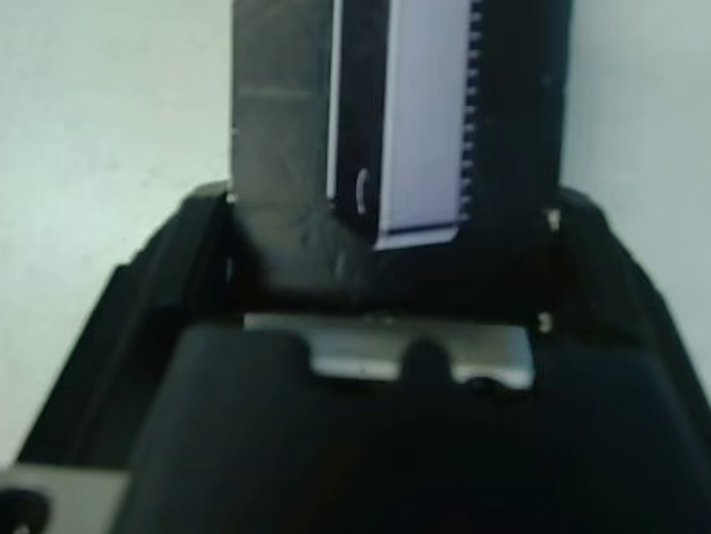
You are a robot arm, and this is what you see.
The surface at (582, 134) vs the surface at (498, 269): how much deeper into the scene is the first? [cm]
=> 2.6
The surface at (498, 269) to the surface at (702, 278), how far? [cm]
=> 5.3
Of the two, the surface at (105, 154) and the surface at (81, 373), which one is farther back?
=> surface at (105, 154)
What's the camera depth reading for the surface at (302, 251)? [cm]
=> 9.1
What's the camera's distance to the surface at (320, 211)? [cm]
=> 9.0
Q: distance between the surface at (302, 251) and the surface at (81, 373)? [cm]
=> 3.7
